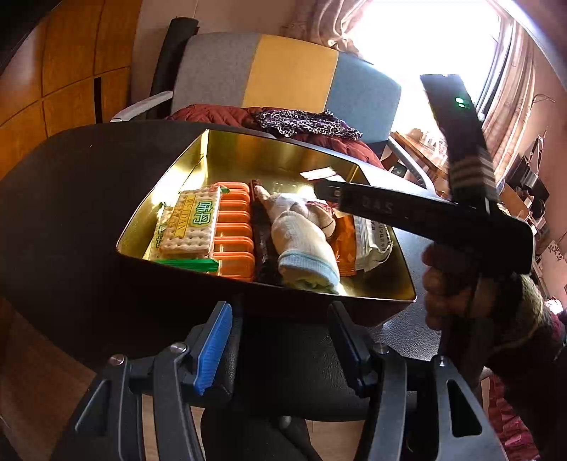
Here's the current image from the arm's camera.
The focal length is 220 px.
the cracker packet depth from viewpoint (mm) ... 178
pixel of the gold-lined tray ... (284,149)
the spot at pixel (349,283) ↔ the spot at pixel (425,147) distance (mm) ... 1497
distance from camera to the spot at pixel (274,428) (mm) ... 147
